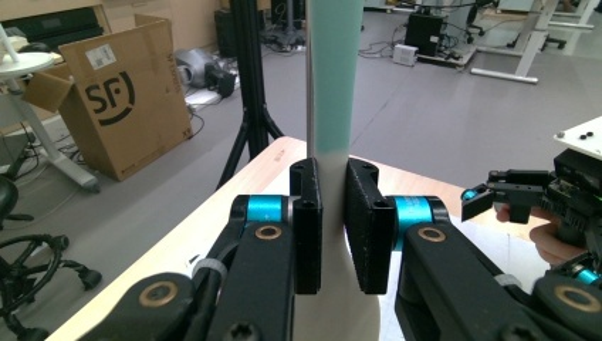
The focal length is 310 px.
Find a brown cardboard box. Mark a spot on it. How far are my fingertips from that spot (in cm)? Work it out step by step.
Where the fingertips would meet: at (327, 191), depth: about 11.4 cm
Brown cardboard box: at (114, 93), depth: about 138.6 cm
Forward = object depth - fingertip depth = 138.6 - 11.4 = 127.2 cm
Right of the fingertips: about -85.6 cm
Down from the fingertips: about -35.9 cm
Distance = sqrt(forward^2 + right^2 + down^2) = sqrt(127.2^2 + (-85.6)^2 + (-35.9)^2) = 157.5 cm
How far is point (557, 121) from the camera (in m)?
2.102
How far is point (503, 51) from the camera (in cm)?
330.7
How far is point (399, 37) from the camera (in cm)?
350.0
